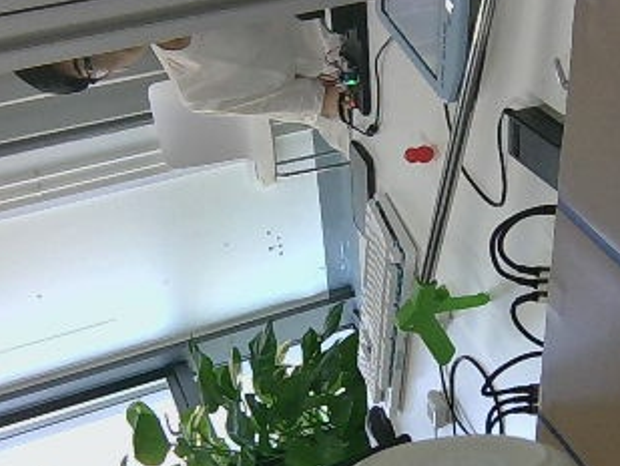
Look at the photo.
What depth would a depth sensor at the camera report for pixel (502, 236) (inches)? Roughly 33.3 in from the viewpoint.
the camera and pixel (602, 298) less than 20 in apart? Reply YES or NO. NO
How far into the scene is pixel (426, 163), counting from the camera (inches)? The depth is 46.1 in.
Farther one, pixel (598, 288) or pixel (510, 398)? I'd go with pixel (510, 398).
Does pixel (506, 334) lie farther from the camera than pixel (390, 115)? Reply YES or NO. NO
